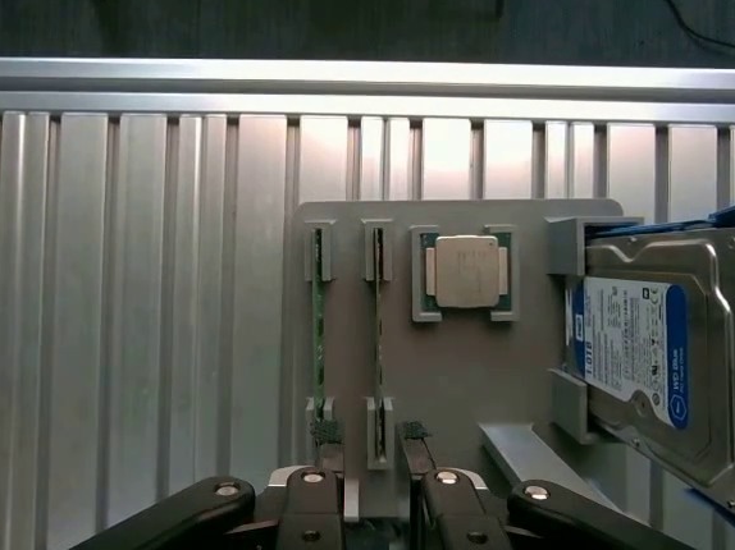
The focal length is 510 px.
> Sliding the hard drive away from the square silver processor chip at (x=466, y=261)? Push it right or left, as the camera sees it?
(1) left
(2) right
2
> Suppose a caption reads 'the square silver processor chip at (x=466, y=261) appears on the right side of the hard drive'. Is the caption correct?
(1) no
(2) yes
1
